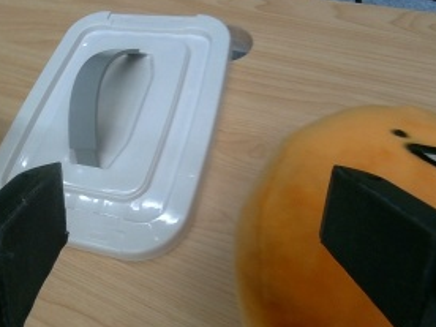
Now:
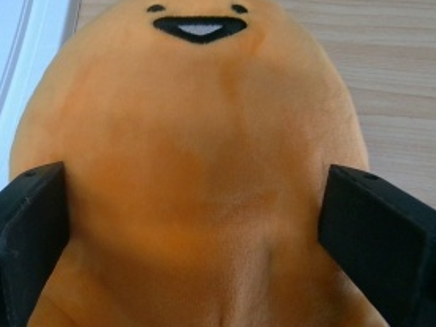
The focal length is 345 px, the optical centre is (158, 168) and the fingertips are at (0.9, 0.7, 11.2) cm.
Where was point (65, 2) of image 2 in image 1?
[221, 75]
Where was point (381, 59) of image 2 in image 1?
out of view
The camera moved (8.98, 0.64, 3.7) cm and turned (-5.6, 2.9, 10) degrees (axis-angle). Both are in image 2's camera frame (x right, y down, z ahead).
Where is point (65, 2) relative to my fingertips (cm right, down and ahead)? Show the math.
Match in image 1: (221, 75)
Lens distortion: small
Corrected for the turn = (221, 75) rotated by (5.6, -2.9, -10) degrees = (184, 30)
Parallax in x = 184 - 65 = 119 px
Pixels from centre = 184 - 158 = 26 px
Depth = (focal length * move right - pixels from centre * move ahead) / parallax = (345 * 8.98 - 26 * 3.7) / 119 = (3098.1 - 96.2) / 119 = 3001.9 / 119 = 25.2 cm
Right of the camera ≈ -6.9 cm
Down from the camera ≈ -12.3 cm
From the fingertips = (right, down, depth) - fingertips = (-6.9, -12.3, 25.2) - (0.9, 0.7, 11.2) = (-7.8, -13.0, 14.0) cm
If I closed now, would that point be between the fingertips? no
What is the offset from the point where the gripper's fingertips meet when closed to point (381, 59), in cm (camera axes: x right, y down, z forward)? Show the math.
Match in image 1: out of view, so can't triangulate
Estimated depth ≈ 19.4 cm
Right of the camera ≈ 12.7 cm
Down from the camera ≈ -6.2 cm
From the fingertips = (right, down, depth) - fingertips = (12.7, -6.2, 19.4) - (0.9, 0.7, 11.2) = (11.8, -6.9, 8.2) cm
If I closed now, would that point be between the fingertips? no
